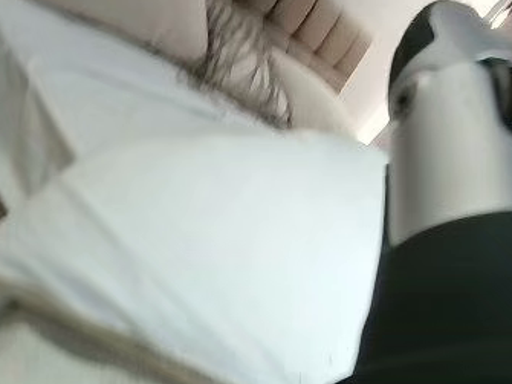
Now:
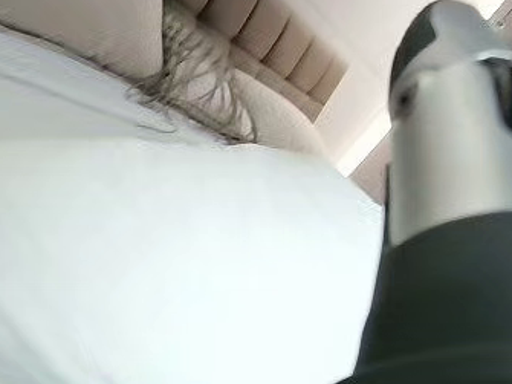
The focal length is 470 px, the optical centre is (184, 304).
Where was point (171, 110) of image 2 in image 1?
[216, 92]
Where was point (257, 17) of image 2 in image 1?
out of view
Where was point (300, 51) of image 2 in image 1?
[329, 24]
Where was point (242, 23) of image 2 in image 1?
out of view
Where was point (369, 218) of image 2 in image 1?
hidden
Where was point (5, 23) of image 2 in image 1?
[72, 13]
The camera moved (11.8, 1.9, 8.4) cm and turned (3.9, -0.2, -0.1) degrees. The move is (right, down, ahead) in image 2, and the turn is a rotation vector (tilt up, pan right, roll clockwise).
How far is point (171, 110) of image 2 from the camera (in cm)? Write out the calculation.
In image 1: (216, 92)
Lens distortion: small
Corrected for the turn = (216, 92) rotated by (-3.9, 0.2, 0.1) degrees = (217, 129)
Parallax in x = 217 - 171 = 46 px
Pixels from centre = 217 - 184 = 33 px
Depth = (focal length * move right - pixels from centre * move ahead) / parallax = (470 * 11.8 - 33 * 8.4) / 46 = (5546 - 277.2) / 46 = 5268.8 / 46 = 114.5 cm
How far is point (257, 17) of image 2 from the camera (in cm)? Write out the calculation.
In image 1: out of view, so can't triangulate
Depth by eye ~ 153.2 cm
